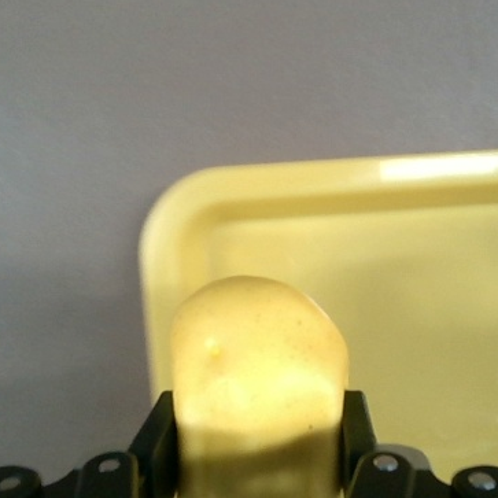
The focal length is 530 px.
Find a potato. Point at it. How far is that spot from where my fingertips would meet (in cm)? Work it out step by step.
Where the fingertips would meet: at (263, 442), depth: about 16.4 cm
Potato: at (259, 380), depth: about 12.8 cm
Forward = object depth - fingertip depth = 12.8 - 16.4 = -3.6 cm
Right of the fingertips: about 0.2 cm
Down from the fingertips: about -2.9 cm
Total distance = sqrt(forward^2 + right^2 + down^2) = sqrt((-3.6)^2 + 0.2^2 + (-2.9)^2) = 4.6 cm
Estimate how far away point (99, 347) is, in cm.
24.6
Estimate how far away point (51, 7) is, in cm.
23.5
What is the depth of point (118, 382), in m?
0.247
